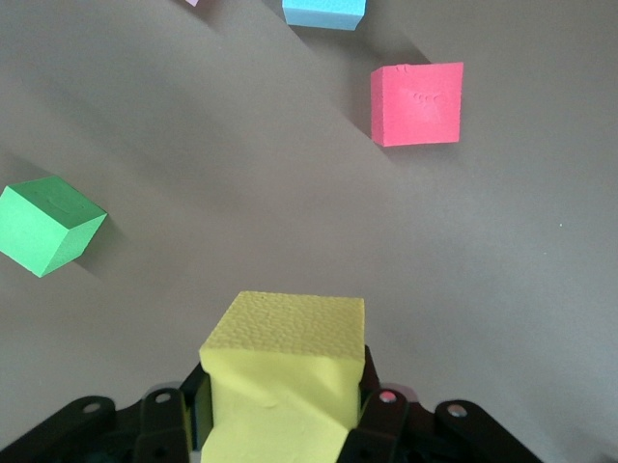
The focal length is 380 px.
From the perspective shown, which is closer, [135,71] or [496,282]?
[135,71]

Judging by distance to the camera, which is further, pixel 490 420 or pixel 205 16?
pixel 205 16

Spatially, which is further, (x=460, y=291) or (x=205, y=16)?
(x=460, y=291)

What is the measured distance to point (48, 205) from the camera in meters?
0.331

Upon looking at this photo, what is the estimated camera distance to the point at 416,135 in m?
0.297

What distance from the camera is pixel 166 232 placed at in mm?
388

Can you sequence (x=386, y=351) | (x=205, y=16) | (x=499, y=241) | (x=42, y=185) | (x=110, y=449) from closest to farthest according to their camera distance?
(x=110, y=449) < (x=205, y=16) < (x=42, y=185) < (x=499, y=241) < (x=386, y=351)

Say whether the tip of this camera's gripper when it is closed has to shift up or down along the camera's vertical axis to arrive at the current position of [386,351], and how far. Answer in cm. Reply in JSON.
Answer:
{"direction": "down", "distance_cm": 7.3}

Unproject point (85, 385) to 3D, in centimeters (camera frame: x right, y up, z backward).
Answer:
(-27.7, -18.3, -45.4)

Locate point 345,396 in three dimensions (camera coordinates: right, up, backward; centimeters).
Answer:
(1.1, -5.5, -12.6)

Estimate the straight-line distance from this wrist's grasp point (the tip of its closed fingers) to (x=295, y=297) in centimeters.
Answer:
3.5

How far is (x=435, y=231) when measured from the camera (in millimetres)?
387

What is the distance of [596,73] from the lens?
1.107ft

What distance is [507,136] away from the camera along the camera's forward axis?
1.166 feet

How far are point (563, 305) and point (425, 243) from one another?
0.179 meters

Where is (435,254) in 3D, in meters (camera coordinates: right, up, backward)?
(0.130, -0.020, -0.395)

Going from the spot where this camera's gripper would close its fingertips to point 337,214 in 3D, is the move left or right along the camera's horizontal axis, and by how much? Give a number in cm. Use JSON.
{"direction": "right", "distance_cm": 3.6}

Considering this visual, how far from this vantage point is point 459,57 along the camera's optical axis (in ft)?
1.094

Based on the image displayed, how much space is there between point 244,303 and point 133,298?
1.006 feet

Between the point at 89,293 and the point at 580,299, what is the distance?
1.794 feet

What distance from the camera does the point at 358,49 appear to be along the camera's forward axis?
332 mm

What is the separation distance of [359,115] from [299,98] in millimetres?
58

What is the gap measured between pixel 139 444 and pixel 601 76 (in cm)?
43.9

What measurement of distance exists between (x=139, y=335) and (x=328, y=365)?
0.375 meters

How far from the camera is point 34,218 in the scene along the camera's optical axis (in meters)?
0.322

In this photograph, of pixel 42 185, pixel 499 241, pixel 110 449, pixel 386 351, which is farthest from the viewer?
pixel 386 351

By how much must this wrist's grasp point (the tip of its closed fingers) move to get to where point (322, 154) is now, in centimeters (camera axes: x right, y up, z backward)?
(2.0, 14.0, -19.7)
